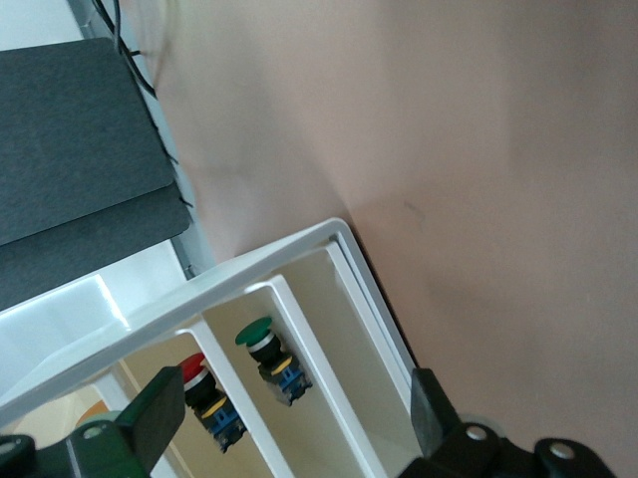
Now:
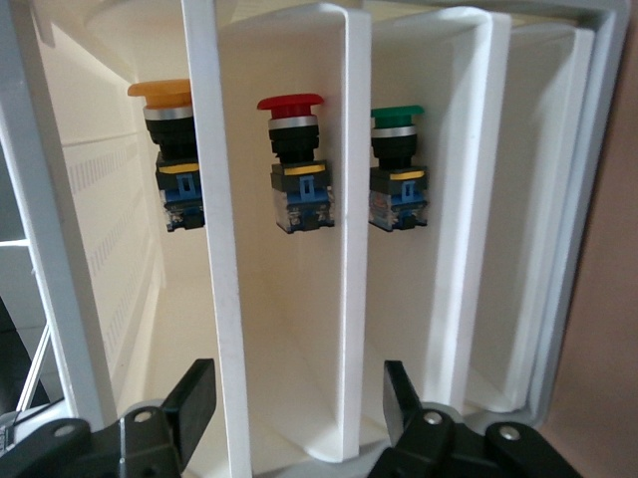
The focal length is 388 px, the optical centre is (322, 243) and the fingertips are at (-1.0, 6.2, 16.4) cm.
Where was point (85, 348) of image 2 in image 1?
out of view
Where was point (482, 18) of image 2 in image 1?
[265, 284]
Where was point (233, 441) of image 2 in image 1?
out of view
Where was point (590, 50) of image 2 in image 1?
[340, 249]
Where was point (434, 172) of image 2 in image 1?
[297, 352]
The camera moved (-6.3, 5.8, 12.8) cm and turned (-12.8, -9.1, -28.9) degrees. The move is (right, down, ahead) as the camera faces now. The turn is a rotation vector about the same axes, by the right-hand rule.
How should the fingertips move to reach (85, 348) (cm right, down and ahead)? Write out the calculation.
In image 1: out of view, so can't triangulate
Estimated depth ≈ 16.2 cm
Right of the camera = (x − centre x) × depth ÷ focal length = (85 − 322) × 16.2 ÷ 388 = -9.9 cm
Down from the camera = (y − centre y) × depth ÷ focal length = (348 − 243) × 16.2 ÷ 388 = 4.4 cm
Offset = (right, down, depth) − fingertips = (-9.9, 4.4, 16.2) − (-1.0, 6.2, 16.4) = (-8.9, -1.8, -0.2) cm
Between the fingers? no
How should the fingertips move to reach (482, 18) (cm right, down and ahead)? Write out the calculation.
In image 1: (265, 284)
Lens distortion: small
Corrected for the turn = (265, 284) rotated by (12.8, 9.1, 28.9) degrees = (333, 183)
Parallax in y = 183 − 18 = 165 px
Pixels from centre = 183 − 243 = -60 px
Depth = (focal length × move down − pixels from centre × move ahead) ÷ parallax = (388 × 5.8 − (-60) × 12.8) ÷ 165 = (2250.4 − (-768)) ÷ 165 = 3018.4 ÷ 165 = 18.3 cm
Right of the camera ≈ 7.7 cm
Down from the camera ≈ -10.8 cm
Offset = (right, down, depth) − fingertips = (7.7, -10.8, 18.3) − (-1.0, 6.2, 16.4) = (8.7, -17.0, 1.9) cm
Between the fingers? no
